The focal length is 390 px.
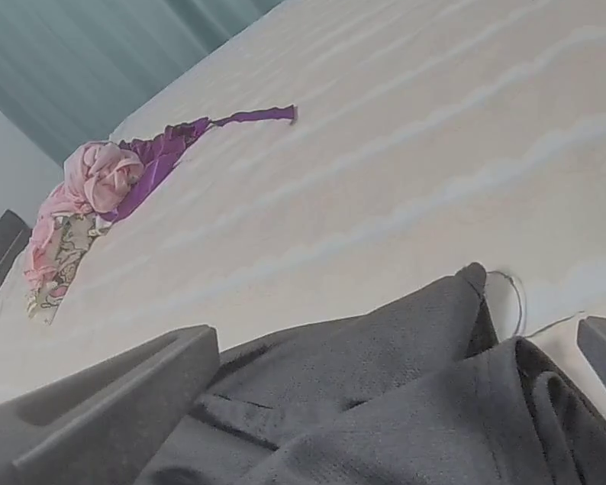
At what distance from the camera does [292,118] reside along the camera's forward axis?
0.410 metres

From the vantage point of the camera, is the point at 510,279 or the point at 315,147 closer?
the point at 510,279

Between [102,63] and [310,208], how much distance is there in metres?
2.035

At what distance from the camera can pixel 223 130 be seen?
0.556m

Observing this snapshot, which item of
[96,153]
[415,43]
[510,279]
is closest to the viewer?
[510,279]

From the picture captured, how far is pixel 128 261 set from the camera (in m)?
0.490

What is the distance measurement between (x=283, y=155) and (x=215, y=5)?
143.8cm

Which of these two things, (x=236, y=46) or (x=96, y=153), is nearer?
(x=96, y=153)

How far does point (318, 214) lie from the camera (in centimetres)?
28.0

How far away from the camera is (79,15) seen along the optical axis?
161.9 cm

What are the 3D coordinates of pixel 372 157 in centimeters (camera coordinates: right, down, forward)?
(4.9, -5.9, 27.3)

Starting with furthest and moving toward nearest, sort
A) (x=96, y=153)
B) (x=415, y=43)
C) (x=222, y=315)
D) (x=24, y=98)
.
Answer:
(x=24, y=98) → (x=96, y=153) → (x=415, y=43) → (x=222, y=315)

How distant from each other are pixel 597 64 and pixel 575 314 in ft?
0.489

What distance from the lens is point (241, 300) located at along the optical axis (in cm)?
28.3

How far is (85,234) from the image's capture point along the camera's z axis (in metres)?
0.682

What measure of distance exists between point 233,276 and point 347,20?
411mm

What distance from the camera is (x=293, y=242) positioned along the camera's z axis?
281 millimetres

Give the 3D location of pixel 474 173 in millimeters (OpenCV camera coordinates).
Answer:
(92, -34, 199)

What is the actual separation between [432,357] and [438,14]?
0.339 m

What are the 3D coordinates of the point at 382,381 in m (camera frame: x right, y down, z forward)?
(0.029, 0.055, 0.155)

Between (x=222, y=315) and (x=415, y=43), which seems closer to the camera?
(x=222, y=315)

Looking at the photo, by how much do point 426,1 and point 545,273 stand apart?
36.8cm

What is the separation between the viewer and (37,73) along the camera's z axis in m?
1.980
